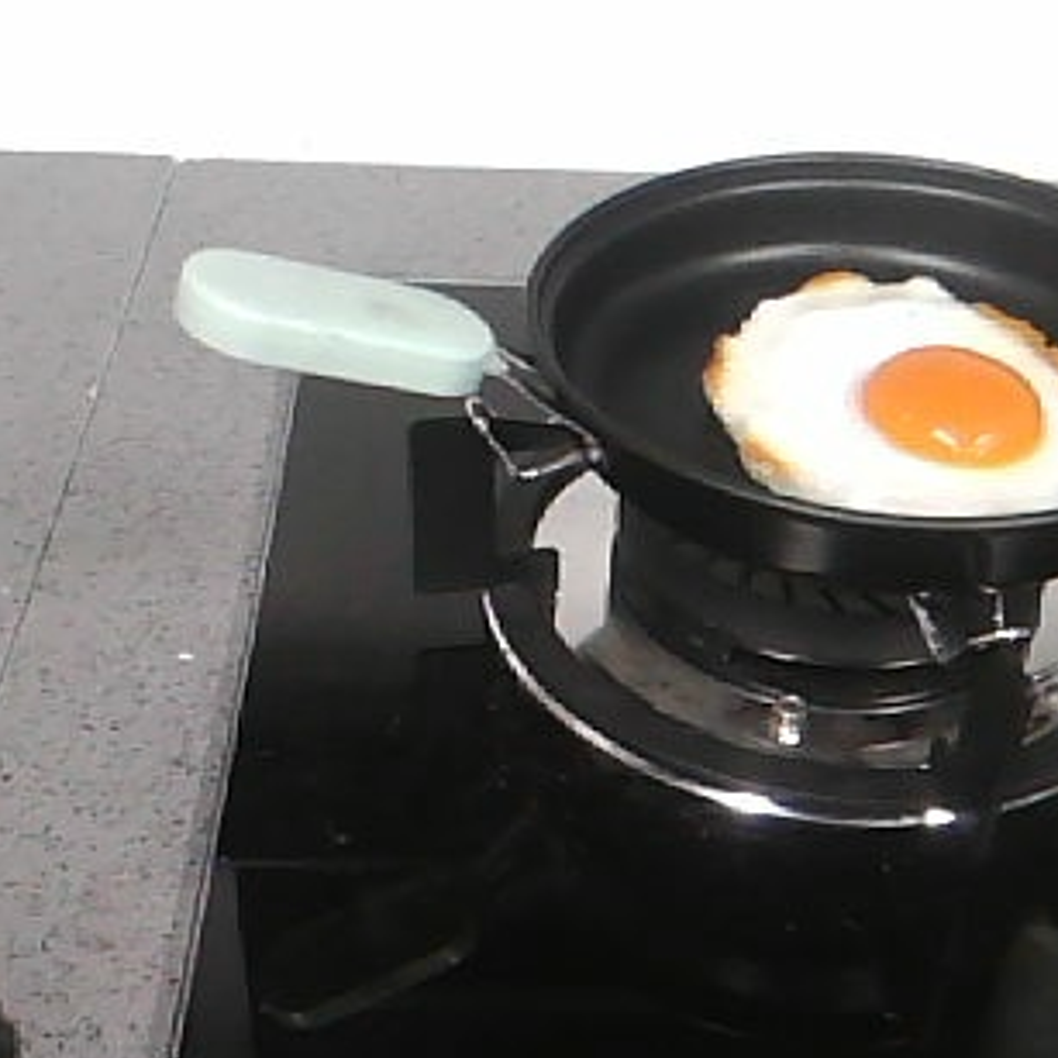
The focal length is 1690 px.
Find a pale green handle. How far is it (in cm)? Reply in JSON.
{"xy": [280, 311], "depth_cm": 32.7}
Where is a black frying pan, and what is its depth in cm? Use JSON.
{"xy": [663, 267], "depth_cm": 43.7}
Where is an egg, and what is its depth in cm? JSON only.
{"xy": [901, 398], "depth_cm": 38.1}
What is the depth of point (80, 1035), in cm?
34.0
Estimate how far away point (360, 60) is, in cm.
63.5
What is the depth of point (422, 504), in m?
0.405
